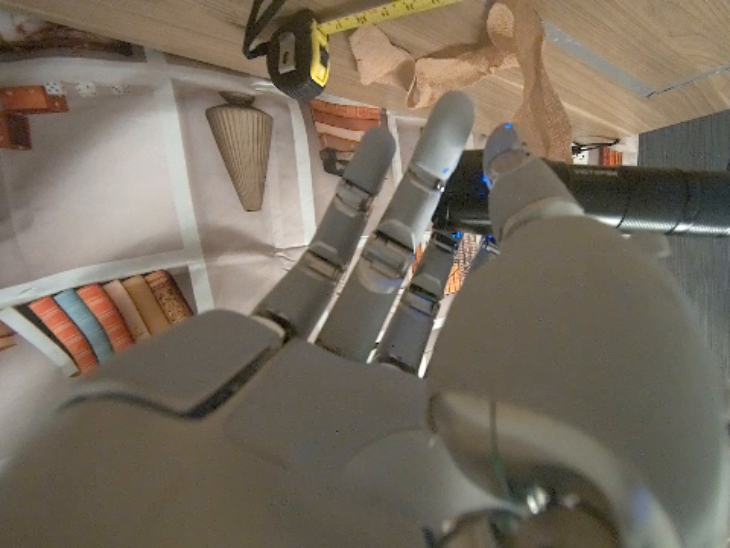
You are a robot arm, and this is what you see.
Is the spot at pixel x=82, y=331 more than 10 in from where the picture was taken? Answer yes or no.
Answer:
yes
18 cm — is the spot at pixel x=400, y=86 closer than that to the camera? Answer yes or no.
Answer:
no
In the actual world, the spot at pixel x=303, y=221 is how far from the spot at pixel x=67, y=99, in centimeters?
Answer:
Best guess: 25.9 cm.
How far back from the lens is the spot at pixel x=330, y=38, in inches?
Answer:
15.5 in.
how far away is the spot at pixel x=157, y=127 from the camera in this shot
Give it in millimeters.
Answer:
Around 431 mm.
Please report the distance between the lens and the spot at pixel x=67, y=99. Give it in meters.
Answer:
Maybe 0.405 m.
